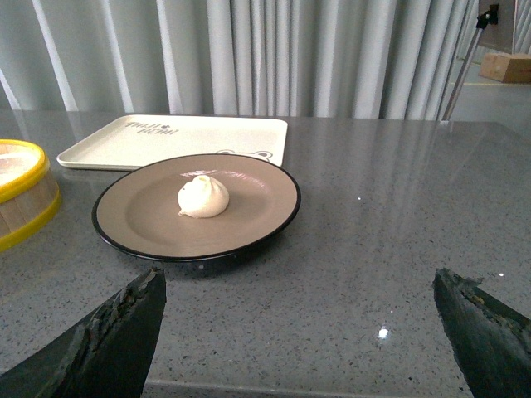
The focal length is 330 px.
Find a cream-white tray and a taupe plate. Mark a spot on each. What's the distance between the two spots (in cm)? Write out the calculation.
Cream-white tray: at (133, 141), depth ≈ 65.1 cm
Taupe plate: at (135, 217), depth ≈ 36.2 cm
Gap across the image ≈ 18.1 cm
Depth gap = 65.1 - 36.2 = 28.9 cm
Straight-line distance = √(gap across the image² + depth gap²) = √(18.1² + 28.9²) = 34.1 cm
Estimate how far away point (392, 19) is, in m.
0.68
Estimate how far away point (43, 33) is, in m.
0.74
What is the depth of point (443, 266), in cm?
33.8
